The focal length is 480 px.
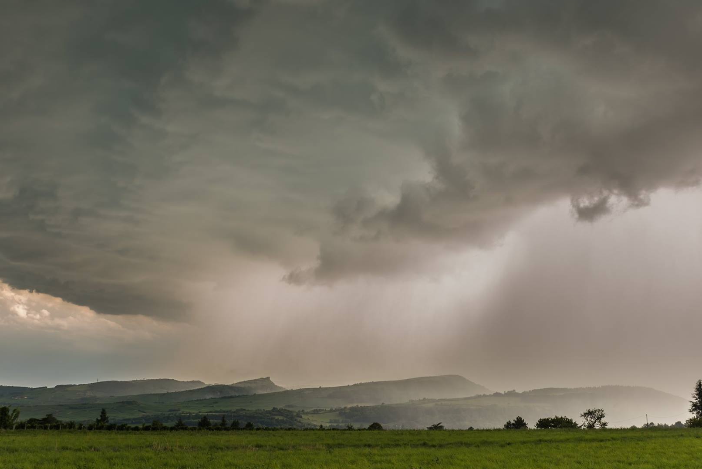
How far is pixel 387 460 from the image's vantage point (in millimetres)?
33175

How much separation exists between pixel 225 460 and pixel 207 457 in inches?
118

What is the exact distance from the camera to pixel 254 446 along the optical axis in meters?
47.0

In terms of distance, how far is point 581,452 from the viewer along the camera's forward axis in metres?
38.6

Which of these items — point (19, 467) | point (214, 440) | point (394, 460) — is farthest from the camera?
point (214, 440)

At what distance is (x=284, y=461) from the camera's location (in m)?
32.1

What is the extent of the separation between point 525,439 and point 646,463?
29.4 m

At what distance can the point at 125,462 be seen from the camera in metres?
31.0

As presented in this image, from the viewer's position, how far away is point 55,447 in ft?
141

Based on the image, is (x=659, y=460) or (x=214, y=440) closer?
(x=659, y=460)

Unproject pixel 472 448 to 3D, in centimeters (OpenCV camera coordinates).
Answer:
(1103, 1954, 4402)

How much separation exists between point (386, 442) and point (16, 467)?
33833 mm

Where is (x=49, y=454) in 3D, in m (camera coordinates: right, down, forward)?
(-21.32, 15.73, 35.77)

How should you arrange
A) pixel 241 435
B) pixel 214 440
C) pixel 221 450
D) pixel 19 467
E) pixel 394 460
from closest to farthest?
pixel 19 467 → pixel 394 460 → pixel 221 450 → pixel 214 440 → pixel 241 435

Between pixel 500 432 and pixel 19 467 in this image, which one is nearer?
pixel 19 467

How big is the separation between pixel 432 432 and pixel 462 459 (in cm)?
4278

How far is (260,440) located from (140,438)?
47.7 feet

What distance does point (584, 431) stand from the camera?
76099mm

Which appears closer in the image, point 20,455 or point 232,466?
point 232,466

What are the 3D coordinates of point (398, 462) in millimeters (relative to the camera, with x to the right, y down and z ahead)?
(3049, 14442, 30789)

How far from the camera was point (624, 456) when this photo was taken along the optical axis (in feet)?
111

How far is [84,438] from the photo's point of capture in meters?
57.7

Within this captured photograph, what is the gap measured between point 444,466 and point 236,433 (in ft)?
169
